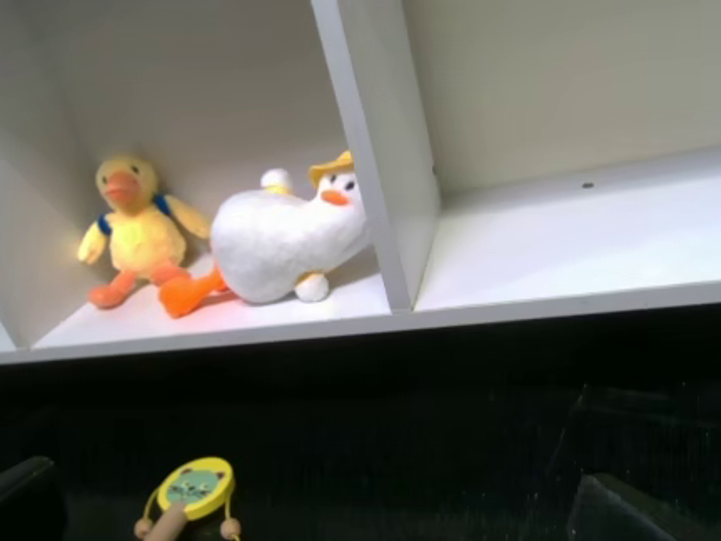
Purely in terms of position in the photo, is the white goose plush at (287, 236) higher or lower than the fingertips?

higher

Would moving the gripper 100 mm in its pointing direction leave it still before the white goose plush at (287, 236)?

yes

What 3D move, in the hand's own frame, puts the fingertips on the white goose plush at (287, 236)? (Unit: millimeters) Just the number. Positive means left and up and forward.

(28, -53, 254)

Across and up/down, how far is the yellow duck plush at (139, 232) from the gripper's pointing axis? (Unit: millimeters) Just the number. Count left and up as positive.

(165, -93)

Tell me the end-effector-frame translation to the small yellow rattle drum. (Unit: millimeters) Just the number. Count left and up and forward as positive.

(87, -191, 170)

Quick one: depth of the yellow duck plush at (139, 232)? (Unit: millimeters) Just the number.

467

